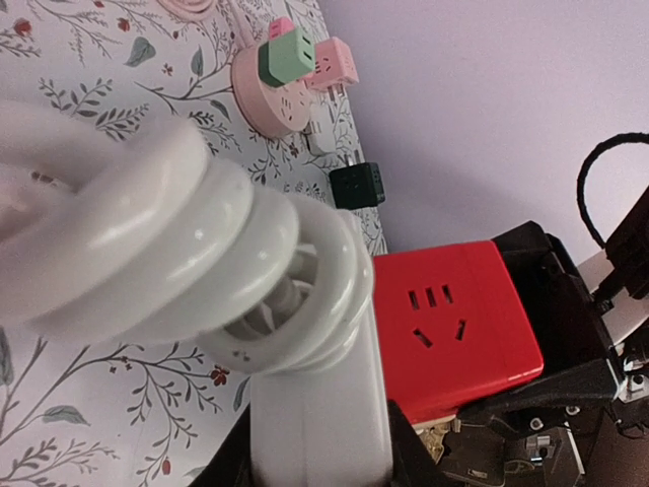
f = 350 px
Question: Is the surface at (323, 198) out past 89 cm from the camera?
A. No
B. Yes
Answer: A.

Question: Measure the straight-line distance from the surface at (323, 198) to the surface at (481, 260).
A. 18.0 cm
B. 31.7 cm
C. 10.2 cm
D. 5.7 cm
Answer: B.

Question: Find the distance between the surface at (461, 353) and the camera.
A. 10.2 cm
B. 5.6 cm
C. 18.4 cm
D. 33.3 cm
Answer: A.

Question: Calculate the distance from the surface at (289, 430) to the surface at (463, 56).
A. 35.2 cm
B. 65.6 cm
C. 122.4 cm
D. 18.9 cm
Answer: B.

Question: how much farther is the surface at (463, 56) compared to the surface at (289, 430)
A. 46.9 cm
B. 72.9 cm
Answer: A.

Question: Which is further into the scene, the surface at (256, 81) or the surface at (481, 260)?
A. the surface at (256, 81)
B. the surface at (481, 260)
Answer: A.

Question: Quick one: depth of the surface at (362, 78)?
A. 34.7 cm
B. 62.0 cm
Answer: B.

